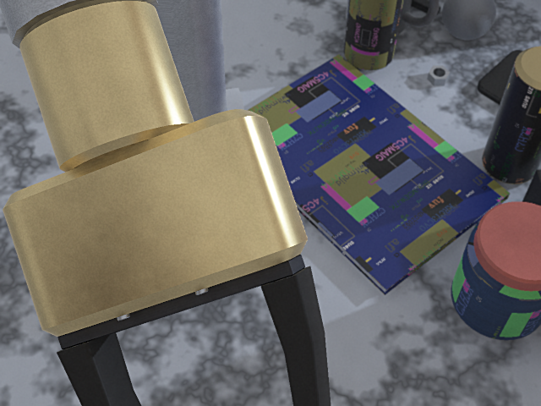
Where along the depth axis is the nut near (438, 72), counting from the camera, in cm? A rough figure will do. Tell me briefly.
Answer:
About 83 centimetres.
Can you see whether pixel (19, 59) or pixel (538, 70) is farther from the camera? Tell me briefly.
Answer:
Farther: pixel (19, 59)
I'd like the distance from the camera to the can near (517, 123). In cm, please. A rough figure will do. Tell me briefly.
Answer:
Approximately 69 centimetres.
Compute the norm of the vector from the book near (373, 172) to the can near (517, 123). In cm, please. A rough figure will do. Tell me briefly.
Answer:
Estimated: 14 centimetres.
I'm wondering how far pixel (19, 59) is from the nut near (438, 72). In cm, please. A rough figure will do. Tell me briefly.
Answer:
approx 45 centimetres
Do you think pixel (239, 210) or the book near (373, 172) is closer to the camera? Tell me briefly.
Answer:
Looks like pixel (239, 210).
Tell me how far into the scene pixel (311, 200) sits, measured from the camera. In cm, please. A rough figure will do. Answer in a sentence.
Answer:
It's about 73 centimetres away.
